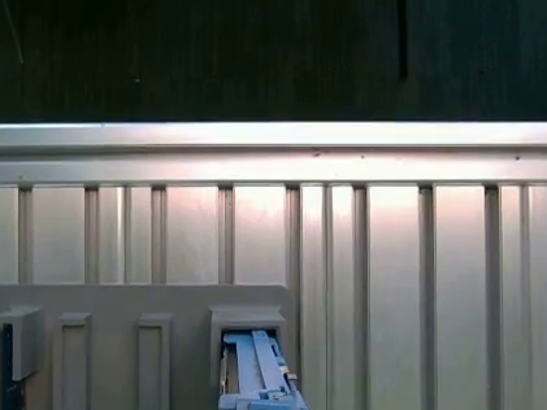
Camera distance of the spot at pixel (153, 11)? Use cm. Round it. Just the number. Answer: 113
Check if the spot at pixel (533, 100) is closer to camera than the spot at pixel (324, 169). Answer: no
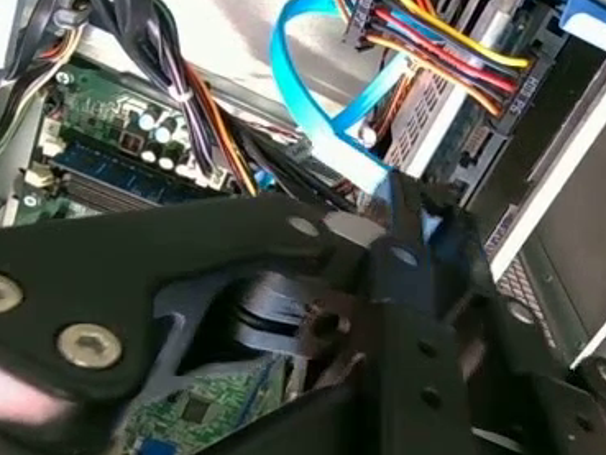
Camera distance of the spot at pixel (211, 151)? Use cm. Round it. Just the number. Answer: 29
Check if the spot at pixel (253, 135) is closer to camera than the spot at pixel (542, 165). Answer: no
